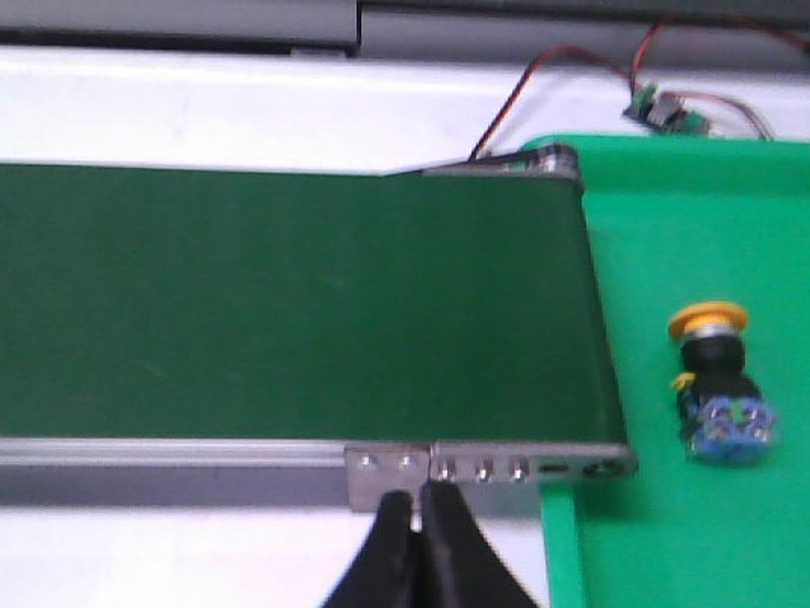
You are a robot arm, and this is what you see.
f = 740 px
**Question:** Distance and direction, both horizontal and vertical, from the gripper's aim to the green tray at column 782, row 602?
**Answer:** Right: 15.3 cm, then down: 14.5 cm.

